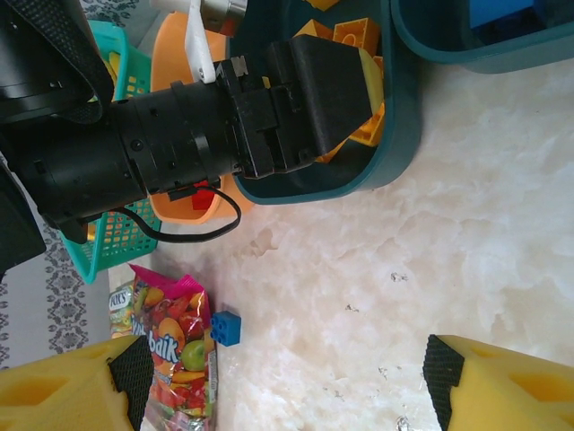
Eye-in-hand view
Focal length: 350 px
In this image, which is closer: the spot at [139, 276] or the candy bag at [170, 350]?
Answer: The candy bag at [170, 350].
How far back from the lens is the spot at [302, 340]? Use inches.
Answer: 13.7 inches.
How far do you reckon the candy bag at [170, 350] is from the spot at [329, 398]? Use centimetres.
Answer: 21.5 centimetres.
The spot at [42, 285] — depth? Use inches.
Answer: 28.1 inches.
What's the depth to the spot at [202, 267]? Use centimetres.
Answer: 47.9 centimetres.
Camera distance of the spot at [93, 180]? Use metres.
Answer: 0.176 metres.
